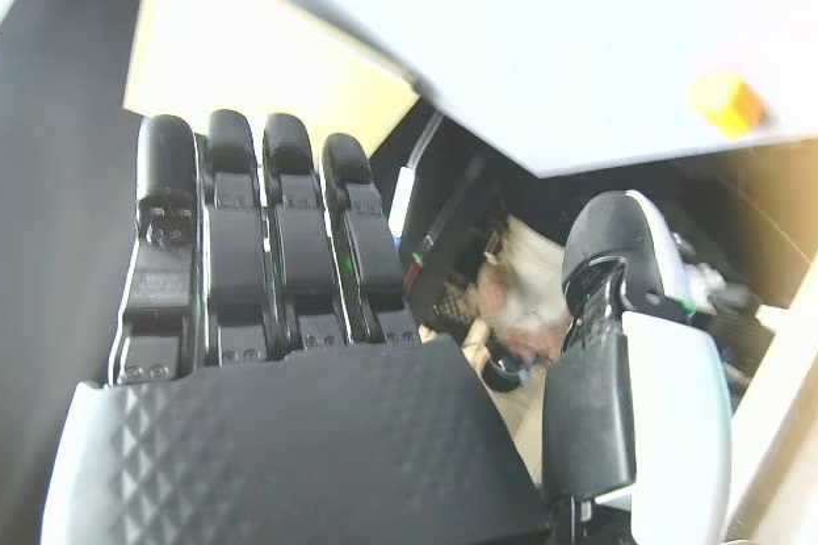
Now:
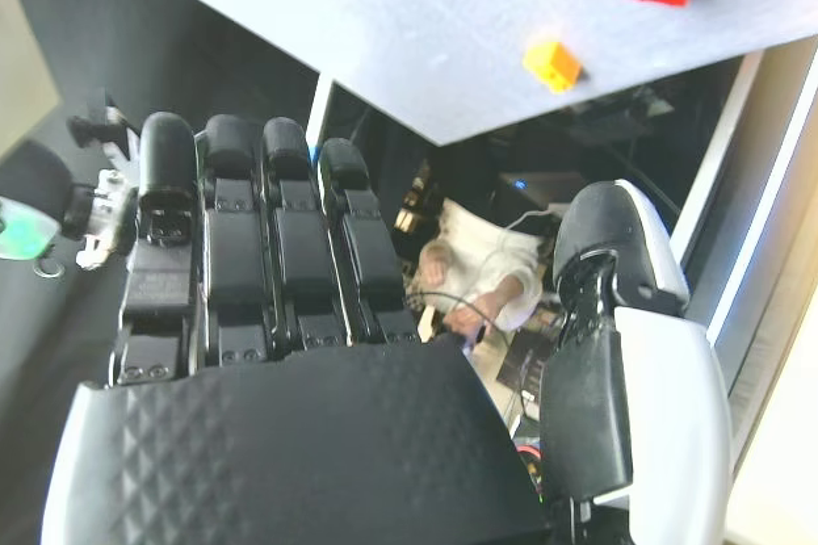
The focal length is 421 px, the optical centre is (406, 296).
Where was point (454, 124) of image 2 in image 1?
[562, 154]
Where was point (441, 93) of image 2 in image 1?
[557, 122]
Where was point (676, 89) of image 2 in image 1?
hidden
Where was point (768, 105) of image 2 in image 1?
out of view
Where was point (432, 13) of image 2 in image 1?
[575, 35]
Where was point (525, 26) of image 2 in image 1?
[700, 57]
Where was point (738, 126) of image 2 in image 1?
out of view
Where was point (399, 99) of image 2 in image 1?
[502, 124]
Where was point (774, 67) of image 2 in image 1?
out of view
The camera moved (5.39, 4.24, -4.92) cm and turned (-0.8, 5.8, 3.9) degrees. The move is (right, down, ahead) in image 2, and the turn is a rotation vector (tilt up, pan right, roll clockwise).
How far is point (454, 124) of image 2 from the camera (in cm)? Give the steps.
Same point in image 1: (562, 154)
Lens distortion: small
Corrected for the turn = (562, 154) rotated by (0.8, -5.8, -3.9) degrees = (506, 143)
Shift in x = 506 - 454 = 52 px
Pixels from centre = 506 - 406 = 100 px
Depth = (focal length * move right - pixels from centre * move ahead) / shift = (421 * 5.39 - 100 * (-4.92)) / 52 = (2269.19 - (-492)) / 52 = 2761.19 / 52 = 53.1 cm
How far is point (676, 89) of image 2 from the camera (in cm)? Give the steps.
Same point in image 1: hidden, so can't triangulate
Estimated depth ~ 68.5 cm
